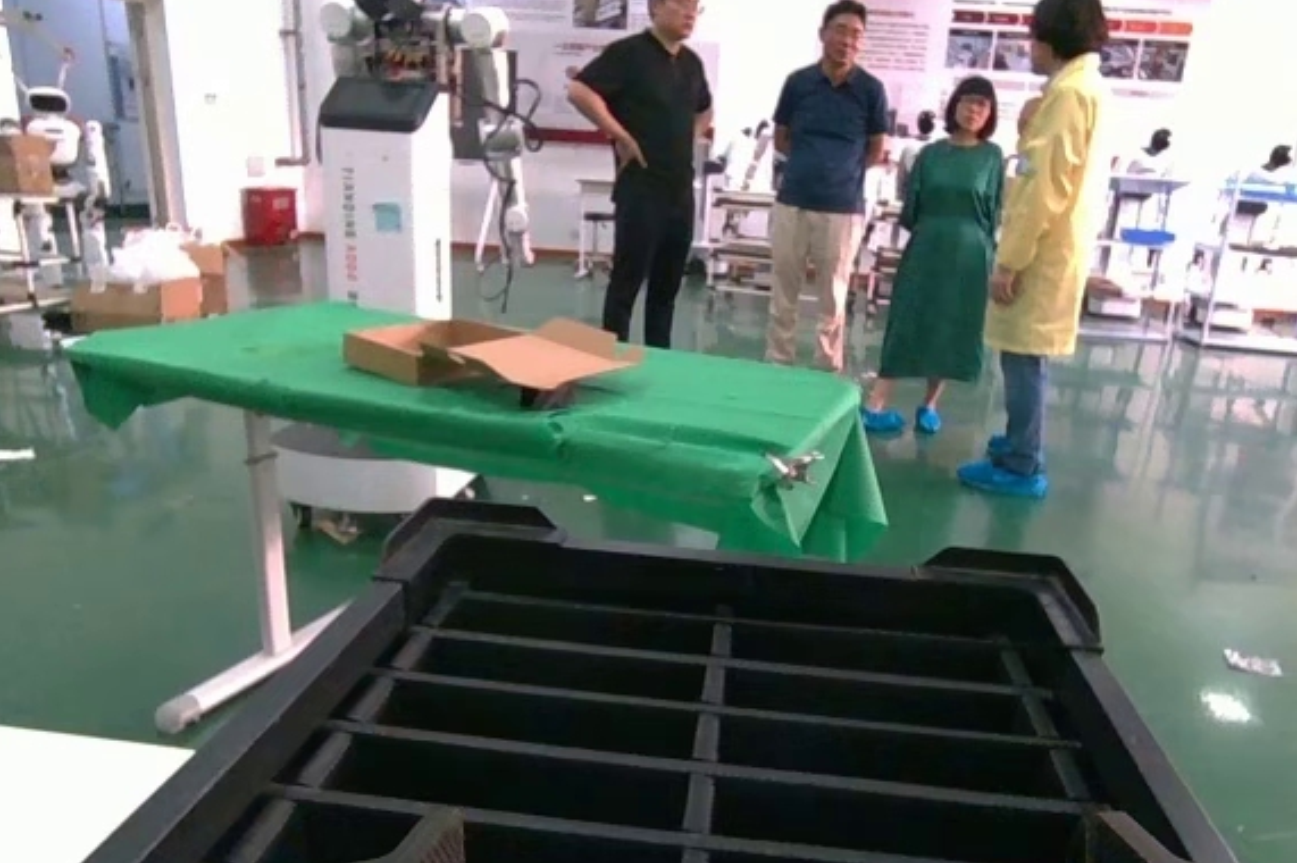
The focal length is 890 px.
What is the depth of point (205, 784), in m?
0.272
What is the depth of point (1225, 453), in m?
3.925
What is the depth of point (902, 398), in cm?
422.0
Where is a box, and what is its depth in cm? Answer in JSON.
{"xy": [12, 162], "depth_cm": 382.8}
